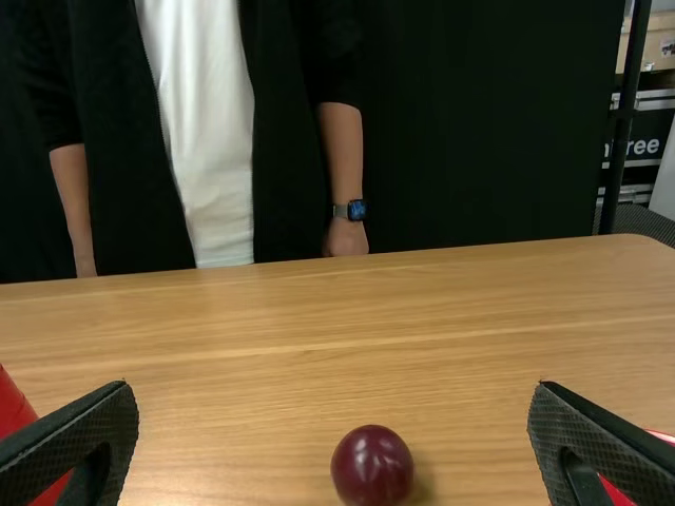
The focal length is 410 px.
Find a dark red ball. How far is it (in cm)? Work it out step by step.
Location: (371, 464)
Opposite edges: (331, 465), (412, 465)
Size in the image = 412 - 331 = 81 px
True size ≈ 5.1 cm
Distance from the camera = focal length × true size / size in the image = 410 × 5.1 / 81 = 25.8 cm
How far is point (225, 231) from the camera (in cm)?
66.3
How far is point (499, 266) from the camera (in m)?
0.563
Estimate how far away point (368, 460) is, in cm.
25.0
